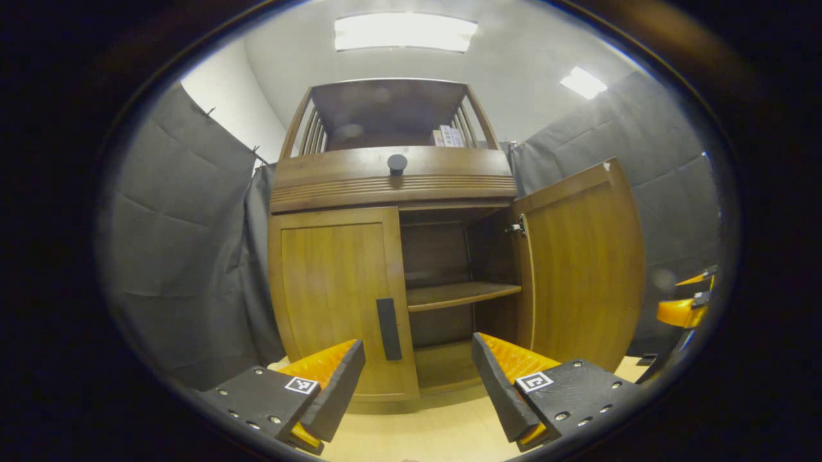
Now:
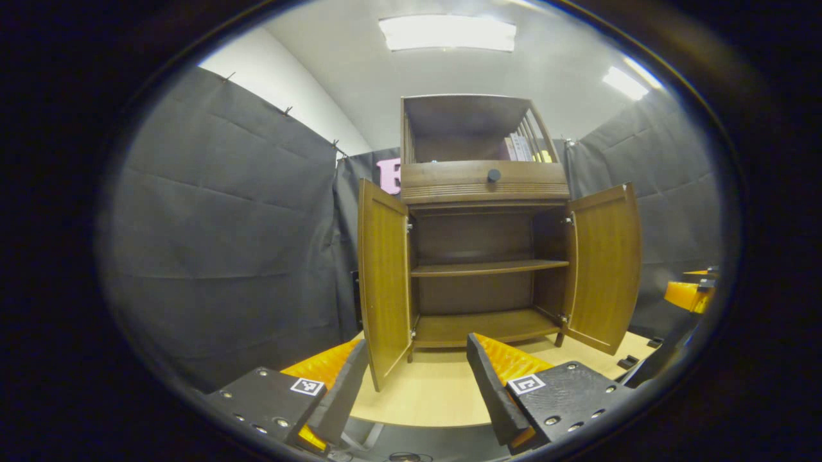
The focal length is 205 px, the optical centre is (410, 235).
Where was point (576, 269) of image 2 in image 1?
[534, 298]
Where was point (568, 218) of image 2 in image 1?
[515, 224]
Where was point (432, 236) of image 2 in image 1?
hidden
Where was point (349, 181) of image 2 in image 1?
[261, 192]
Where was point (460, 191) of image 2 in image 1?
[345, 190]
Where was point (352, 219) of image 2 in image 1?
[262, 236]
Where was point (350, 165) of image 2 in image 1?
[266, 174]
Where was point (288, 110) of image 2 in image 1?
[210, 111]
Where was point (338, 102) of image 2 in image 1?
[274, 107]
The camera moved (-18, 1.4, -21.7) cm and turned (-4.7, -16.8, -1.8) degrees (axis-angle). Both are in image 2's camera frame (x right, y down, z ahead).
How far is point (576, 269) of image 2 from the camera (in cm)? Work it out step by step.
Same point in image 1: (534, 298)
Lens distortion: too large to triangulate
Estimated depth ≈ 52.4 cm
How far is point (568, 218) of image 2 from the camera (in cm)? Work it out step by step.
Same point in image 1: (515, 224)
Lens distortion: too large to triangulate
Estimated depth ≈ 56.8 cm
